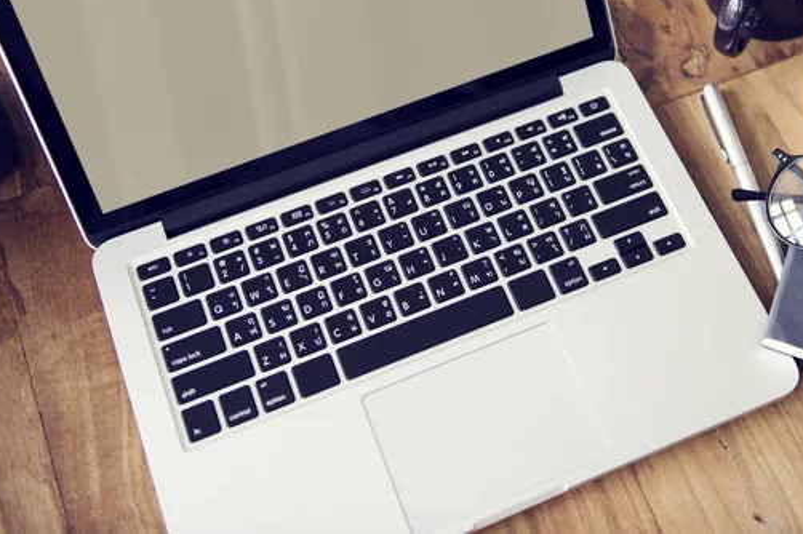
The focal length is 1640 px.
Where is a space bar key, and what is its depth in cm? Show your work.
Position in the image: (424, 333)
Edges: (343, 365), (507, 299)
Span in pixels = √((507 - 343)² + (365 - 299)²) = 177 px
Real span ≈ 9.0 cm
Depth = focal length · real span / span in pixels = 1640 · 9.0 / 177 = 83.4 cm
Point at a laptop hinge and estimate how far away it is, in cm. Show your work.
Position in the image: (359, 154)
Edges: (163, 227), (557, 83)
Span in pixels = √((557 - 163)² + (227 - 83)²) = 419 px
Real span ≈ 22.3 cm
Depth = focal length · real span / span in pixels = 1640 · 22.3 / 419 = 87.3 cm
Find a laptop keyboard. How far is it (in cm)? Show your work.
Position in the image: (399, 264)
Edges: (163, 355), (643, 168)
Span in pixels = √((643 - 163)² + (355 - 168)²) = 515 px
Real span ≈ 26.6 cm
Depth = focal length · real span / span in pixels = 1640 · 26.6 / 515 = 84.7 cm
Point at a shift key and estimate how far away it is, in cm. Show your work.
Position in the image: (629, 215)
Edges: (595, 226), (663, 203)
Span in pixels = √((663 - 595)² + (226 - 203)²) = 72 px
Real span ≈ 3.7 cm
Depth = focal length · real span / span in pixels = 1640 · 3.7 / 72 = 84.3 cm
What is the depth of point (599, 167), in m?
0.871
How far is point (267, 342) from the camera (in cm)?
83.4
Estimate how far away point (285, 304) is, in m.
0.842
